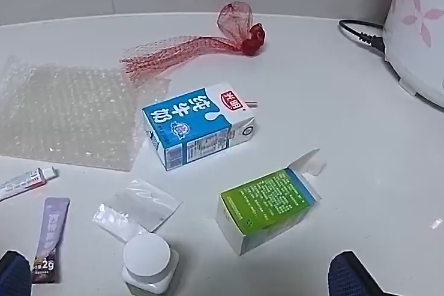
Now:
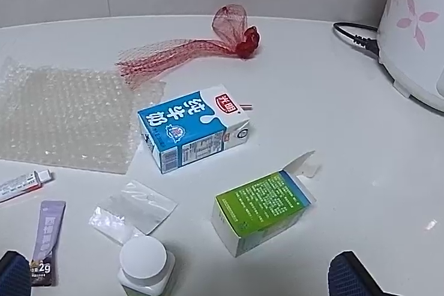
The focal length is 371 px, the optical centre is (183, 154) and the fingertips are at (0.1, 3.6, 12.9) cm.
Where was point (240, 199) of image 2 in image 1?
[245, 196]
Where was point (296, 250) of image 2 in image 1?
[299, 249]
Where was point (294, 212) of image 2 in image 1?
[299, 210]
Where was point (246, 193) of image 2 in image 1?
[251, 191]
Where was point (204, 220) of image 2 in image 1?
[209, 218]
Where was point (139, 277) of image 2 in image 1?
[143, 274]
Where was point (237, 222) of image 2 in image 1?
[241, 220]
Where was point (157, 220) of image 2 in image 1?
[161, 218]
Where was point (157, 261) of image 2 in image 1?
[161, 259]
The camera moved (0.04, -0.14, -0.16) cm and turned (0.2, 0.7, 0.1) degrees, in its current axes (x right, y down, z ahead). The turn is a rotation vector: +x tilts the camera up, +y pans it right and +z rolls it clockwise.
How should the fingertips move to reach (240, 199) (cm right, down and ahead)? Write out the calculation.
Same point in image 1: (245, 196)
Lens distortion: small
With the camera's turn undone = (245, 196) rotated by (-0.2, -0.7, -0.1) degrees = (240, 197)
Disparity in y = 197 - 199 = -2 px, too small to triangulate
Depth: about 32.7 cm
Right of the camera = (x - centre x) * depth / focal length = (240 - 183) * 32.7 / 371 = 5.0 cm
Down from the camera = (y - centre y) * depth / focal length = (199 - 154) * 32.7 / 371 = 4.0 cm
From the fingertips = (right, down, depth) - fingertips = (5.0, 4.0, 32.7) - (0.1, 3.6, 12.9) = (4.9, 0.4, 19.8) cm
Between the fingers? no
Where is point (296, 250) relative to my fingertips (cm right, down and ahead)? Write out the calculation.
Same point in image 1: (299, 249)
Lens distortion: small
With the camera's turn undone = (299, 249) rotated by (-0.2, -0.7, -0.1) degrees = (294, 250)
Disparity in x = 294 - 296 = -2 px, too small to triangulate
Depth: about 34.3 cm
Right of the camera: about 11.1 cm
Down from the camera: about 9.4 cm
From the fingertips = (right, down, depth) - fingertips = (11.1, 9.4, 34.3) - (0.1, 3.6, 12.9) = (11.0, 5.8, 21.4) cm
Between the fingers? no
